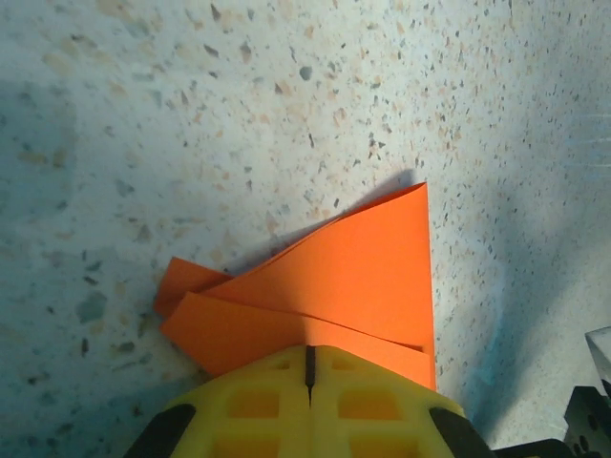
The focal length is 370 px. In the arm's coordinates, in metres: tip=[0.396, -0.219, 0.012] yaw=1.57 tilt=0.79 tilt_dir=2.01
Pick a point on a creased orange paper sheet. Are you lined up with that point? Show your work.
Creased orange paper sheet: pixel (348, 288)
Spot straight below the gripper: (302, 360)
Error right in the picture ≈ 0.015 m
Error up in the picture ≈ 0.016 m
Picture right, in the arm's axes = (cos(yaw), sin(yaw)) = (cos(1.57), sin(1.57)) = (0.001, 1.000)
Picture up, in the arm's axes = (-sin(yaw), cos(yaw)) = (-1.000, 0.001)
Move = error right · picture right + error up · picture up = 0.015 · (0.001, 1.000) + 0.016 · (-1.000, 0.001) = (-0.016, 0.015) m
Goal = tip + move = (0.396, -0.219) + (-0.016, 0.015) = (0.380, -0.204) m
Distance to move = √((-0.016)² + 0.015²) = 0.022 m
Lined up (within 0.02 m)? 0.022 ≥ 0.02, so no
